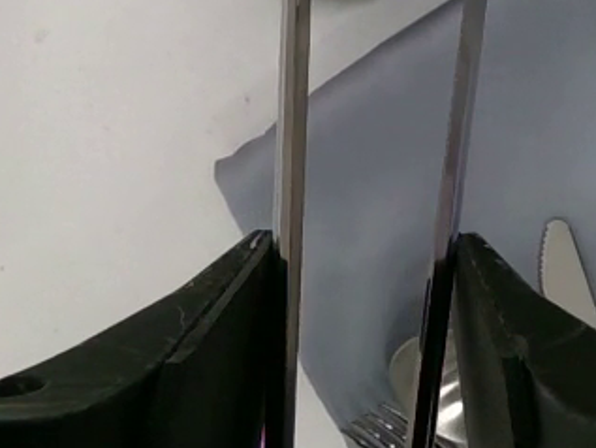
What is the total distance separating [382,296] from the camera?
251 millimetres

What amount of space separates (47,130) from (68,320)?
89 mm

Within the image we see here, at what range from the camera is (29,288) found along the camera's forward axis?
0.375 metres

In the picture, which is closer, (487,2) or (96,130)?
(487,2)

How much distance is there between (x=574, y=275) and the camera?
0.706 feet

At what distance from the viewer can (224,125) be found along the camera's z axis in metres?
0.283

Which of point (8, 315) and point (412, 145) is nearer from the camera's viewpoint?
point (412, 145)

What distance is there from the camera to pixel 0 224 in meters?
0.376

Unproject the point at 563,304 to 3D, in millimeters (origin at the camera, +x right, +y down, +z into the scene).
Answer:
(81, 25, 219)

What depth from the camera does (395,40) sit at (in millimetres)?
223

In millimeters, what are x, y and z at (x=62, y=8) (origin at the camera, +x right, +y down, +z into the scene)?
(-99, -92, 319)

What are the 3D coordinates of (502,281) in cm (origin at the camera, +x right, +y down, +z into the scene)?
(3.1, 0.9, 10.9)

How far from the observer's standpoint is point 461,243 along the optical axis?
132 mm

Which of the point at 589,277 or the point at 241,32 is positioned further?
the point at 241,32

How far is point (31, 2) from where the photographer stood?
33.0 cm

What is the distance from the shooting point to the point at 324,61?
251 millimetres

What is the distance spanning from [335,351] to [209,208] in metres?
0.076

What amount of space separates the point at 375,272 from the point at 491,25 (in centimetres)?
9.1

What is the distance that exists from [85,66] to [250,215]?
4.23 inches

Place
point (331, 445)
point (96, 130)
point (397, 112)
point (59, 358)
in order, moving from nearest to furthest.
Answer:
point (59, 358) → point (397, 112) → point (331, 445) → point (96, 130)

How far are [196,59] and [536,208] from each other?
0.465 feet

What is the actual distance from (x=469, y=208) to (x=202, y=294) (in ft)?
0.445

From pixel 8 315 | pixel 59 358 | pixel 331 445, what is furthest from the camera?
pixel 8 315
